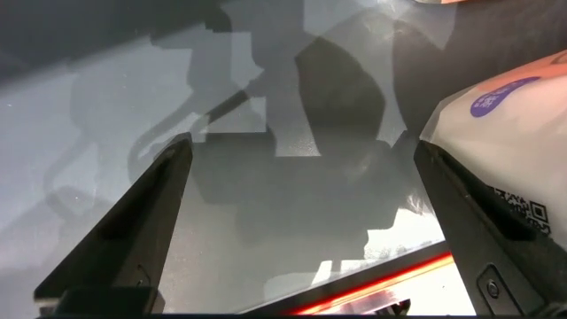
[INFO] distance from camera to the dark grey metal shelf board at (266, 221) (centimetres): 13.7
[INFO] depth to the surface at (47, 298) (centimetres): 6.4
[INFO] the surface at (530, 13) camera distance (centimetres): 13.5
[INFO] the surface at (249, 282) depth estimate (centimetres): 13.8
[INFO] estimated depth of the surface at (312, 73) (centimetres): 13.3
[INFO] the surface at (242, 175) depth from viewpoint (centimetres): 13.5
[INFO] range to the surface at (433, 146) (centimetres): 12.1
